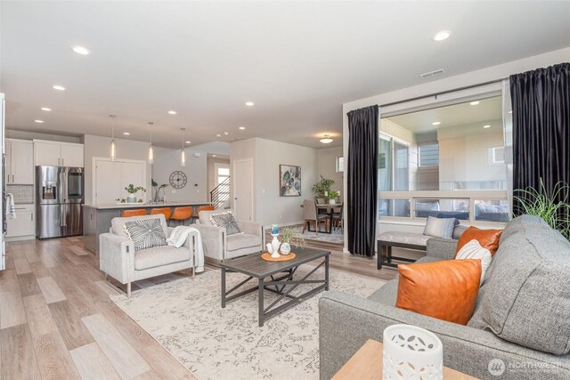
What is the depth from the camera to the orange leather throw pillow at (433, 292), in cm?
115.9
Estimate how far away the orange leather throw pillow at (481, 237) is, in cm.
202.9
